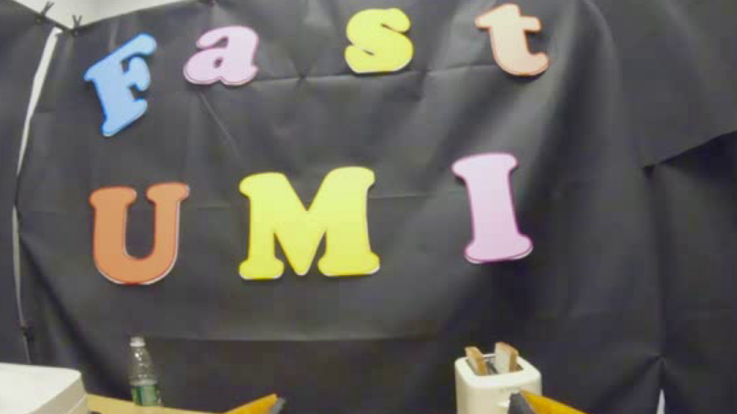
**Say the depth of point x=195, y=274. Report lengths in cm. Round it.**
114

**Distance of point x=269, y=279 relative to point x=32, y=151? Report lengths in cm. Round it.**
99

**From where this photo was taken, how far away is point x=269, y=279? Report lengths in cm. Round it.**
113

